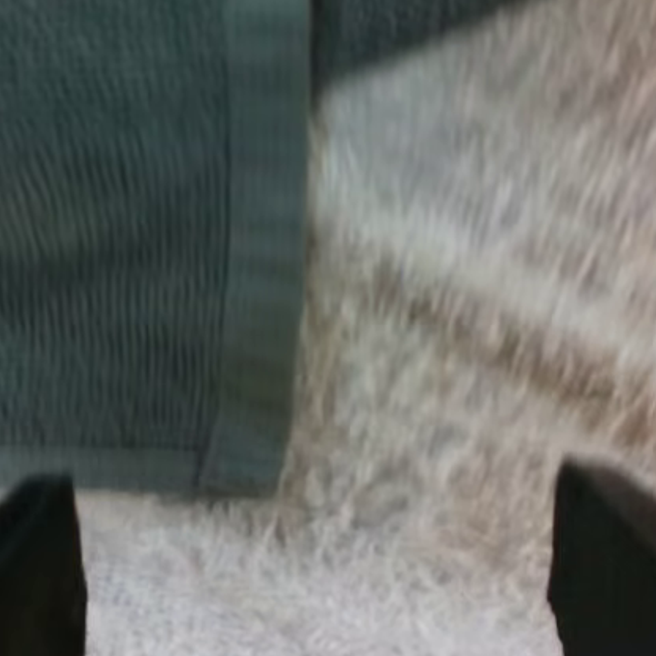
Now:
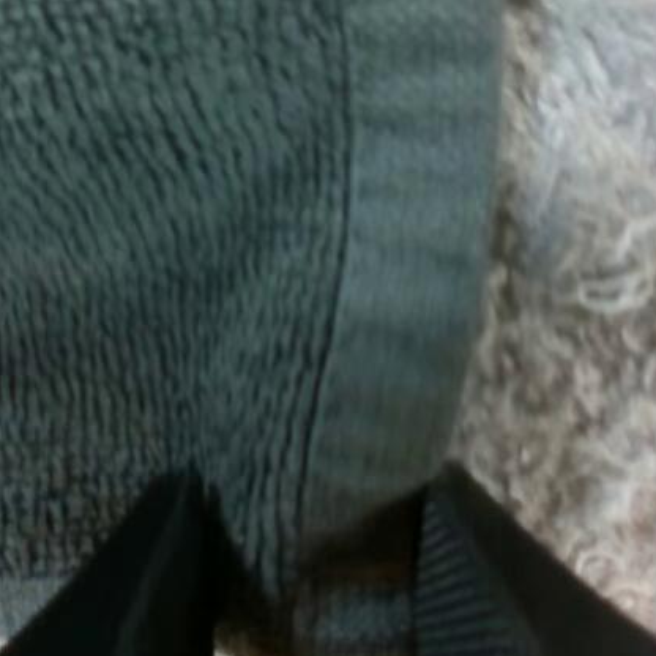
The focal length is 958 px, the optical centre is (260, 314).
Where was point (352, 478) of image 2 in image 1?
[203, 377]
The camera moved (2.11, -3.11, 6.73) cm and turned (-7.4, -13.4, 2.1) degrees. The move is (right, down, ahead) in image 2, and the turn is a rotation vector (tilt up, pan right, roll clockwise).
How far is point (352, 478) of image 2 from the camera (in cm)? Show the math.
Match in image 1: (203, 377)
Lens distortion: small
With the camera's turn undone = (203, 377) rotated by (7.4, 13.4, -2.1) degrees = (429, 250)
Parallax in y = 250 - 478 = -228 px
Pixels from centre = 250 - 314 = -64 px
Depth = (focal length * move down - pixels from centre * move ahead) / parallax = (958 * (-3.11) - (-64) * 6.73) / (-228) = (-2979.38 - (-430.72)) / (-228) = -2548.66 / (-228) = 11.2 cm
